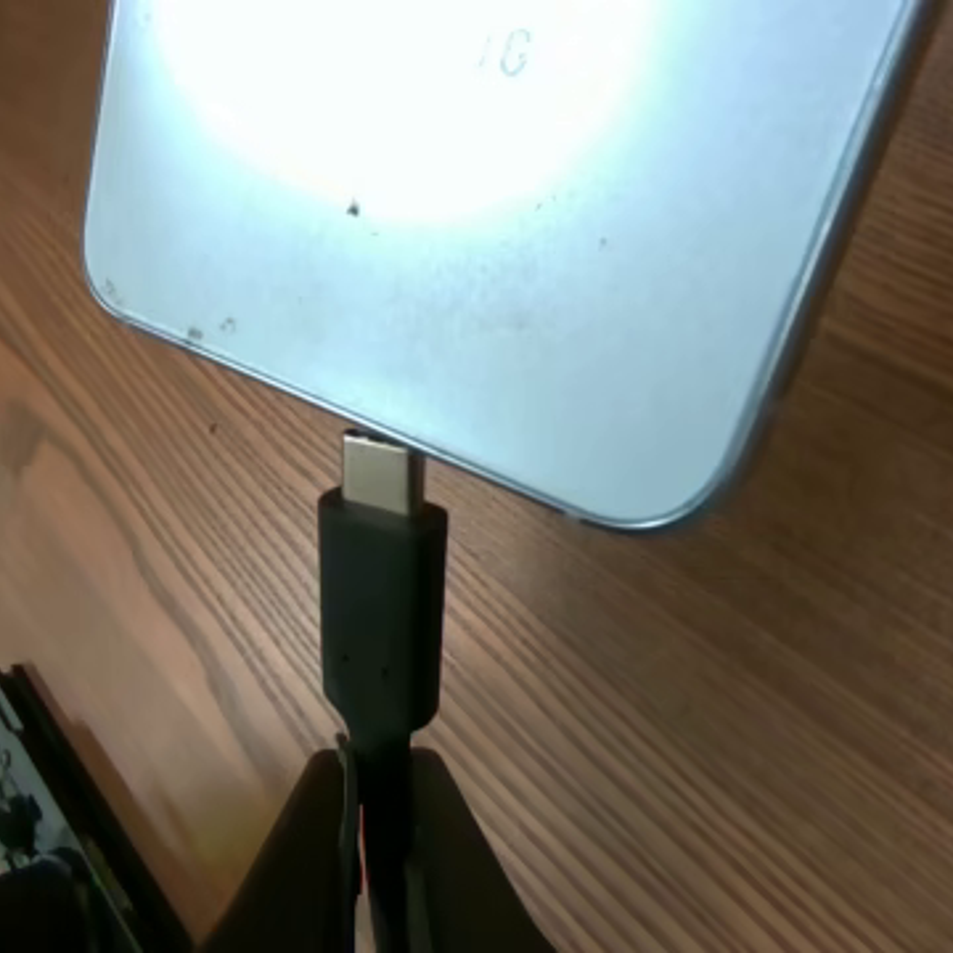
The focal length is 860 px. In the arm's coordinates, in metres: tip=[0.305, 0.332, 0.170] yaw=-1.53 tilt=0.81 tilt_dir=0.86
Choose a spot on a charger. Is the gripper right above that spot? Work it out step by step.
Charger: at (385, 623)
Where the gripper would land: (779, 649)
Offset right in the picture: about 0.007 m, after correcting for the viewing angle (in raw pixels, the point is left of the landing spot)
Offset up in the picture: about 0.020 m
Picture right, in the arm's axes = (cos(yaw), sin(yaw)) = (cos(-1.53), sin(-1.53)) = (0.041, -0.999)
Picture up, in the arm's axes = (-sin(yaw), cos(yaw)) = (0.999, 0.041)
Move = offset right * picture right + offset up * picture up = 0.007 * (0.041, -0.999) + 0.020 * (0.999, 0.041) = (0.020, -0.006) m
Target = tip + move = (0.305, 0.332) + (0.020, -0.006) = (0.325, 0.326) m
Distance to move = sqrt(0.020^2 + (-0.006)^2) = 0.021 m
Lined up (within 0.02 m)? 0.021 >= 0.02, so no
